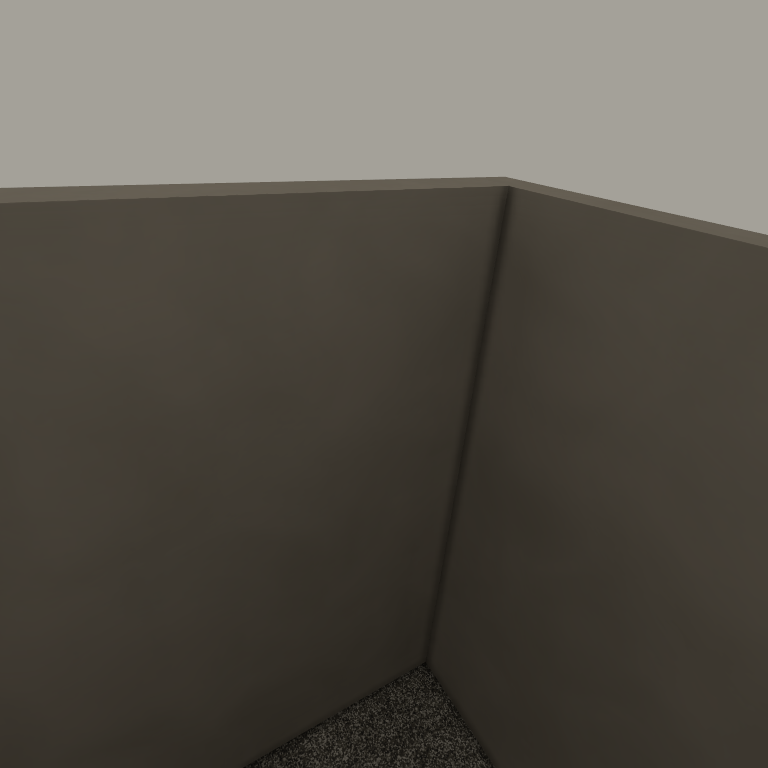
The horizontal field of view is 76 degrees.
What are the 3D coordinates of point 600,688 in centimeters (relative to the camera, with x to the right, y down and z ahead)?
(51.3, 72.2, 117.0)

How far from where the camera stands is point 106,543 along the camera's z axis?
3.213 feet

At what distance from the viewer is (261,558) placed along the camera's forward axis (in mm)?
1225

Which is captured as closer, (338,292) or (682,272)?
(682,272)

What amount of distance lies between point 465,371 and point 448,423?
159 mm

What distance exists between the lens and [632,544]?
100.5 cm

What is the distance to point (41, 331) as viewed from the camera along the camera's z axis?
75.1 cm

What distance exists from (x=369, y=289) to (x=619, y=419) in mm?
561

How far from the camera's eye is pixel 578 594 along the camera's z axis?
3.828 ft

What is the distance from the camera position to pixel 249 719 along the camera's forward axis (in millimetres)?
1527

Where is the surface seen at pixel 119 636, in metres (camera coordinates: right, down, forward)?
(-0.593, 0.566, 1.107)

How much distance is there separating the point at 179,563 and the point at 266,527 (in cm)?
20.1

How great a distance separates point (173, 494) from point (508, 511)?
2.743 ft

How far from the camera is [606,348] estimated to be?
95.9 centimetres

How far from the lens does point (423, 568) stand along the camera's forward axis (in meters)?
1.645

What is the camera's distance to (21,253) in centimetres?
69.4

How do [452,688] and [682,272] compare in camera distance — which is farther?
[452,688]

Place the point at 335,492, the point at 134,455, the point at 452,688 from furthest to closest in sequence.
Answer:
the point at 452,688 > the point at 335,492 > the point at 134,455

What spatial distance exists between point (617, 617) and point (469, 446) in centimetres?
54.2

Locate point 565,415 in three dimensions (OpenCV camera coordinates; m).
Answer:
(0.399, 0.069, 1.084)

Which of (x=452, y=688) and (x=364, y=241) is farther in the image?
(x=452, y=688)

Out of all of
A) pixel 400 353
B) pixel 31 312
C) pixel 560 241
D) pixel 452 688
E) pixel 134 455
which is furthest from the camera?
pixel 452 688

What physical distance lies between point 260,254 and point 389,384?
1.465ft
